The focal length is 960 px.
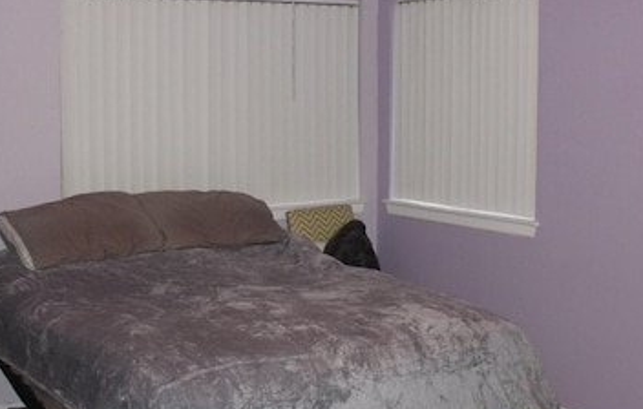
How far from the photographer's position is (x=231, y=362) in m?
2.81

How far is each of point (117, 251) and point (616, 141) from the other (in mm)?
2134

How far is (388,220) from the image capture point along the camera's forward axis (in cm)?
536

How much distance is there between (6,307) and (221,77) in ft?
5.73

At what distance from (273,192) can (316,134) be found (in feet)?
1.34

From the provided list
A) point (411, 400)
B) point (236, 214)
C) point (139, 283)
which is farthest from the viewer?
point (236, 214)

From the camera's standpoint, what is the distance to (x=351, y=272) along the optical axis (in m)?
3.97

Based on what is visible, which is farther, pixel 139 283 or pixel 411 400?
pixel 139 283

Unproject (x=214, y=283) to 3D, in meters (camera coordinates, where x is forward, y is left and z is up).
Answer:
(3.79, 0.42, -0.31)

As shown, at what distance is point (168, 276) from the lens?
3918mm

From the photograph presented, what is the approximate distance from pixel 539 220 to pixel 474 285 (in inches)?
22.4

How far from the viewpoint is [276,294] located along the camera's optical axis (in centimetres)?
357

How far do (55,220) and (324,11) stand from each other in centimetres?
198

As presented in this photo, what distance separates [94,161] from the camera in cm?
456

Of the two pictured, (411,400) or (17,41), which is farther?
(17,41)

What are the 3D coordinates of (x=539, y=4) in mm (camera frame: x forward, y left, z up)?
(4295, -977, 896)

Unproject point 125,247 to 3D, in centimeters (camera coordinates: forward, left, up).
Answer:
(407, 83, -18)

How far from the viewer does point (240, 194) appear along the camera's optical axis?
15.2 feet

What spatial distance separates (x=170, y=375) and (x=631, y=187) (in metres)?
2.17

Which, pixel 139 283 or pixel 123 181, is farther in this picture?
pixel 123 181

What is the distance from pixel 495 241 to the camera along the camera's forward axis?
183 inches

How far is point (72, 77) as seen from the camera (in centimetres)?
445

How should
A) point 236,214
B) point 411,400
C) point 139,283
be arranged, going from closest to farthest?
point 411,400, point 139,283, point 236,214
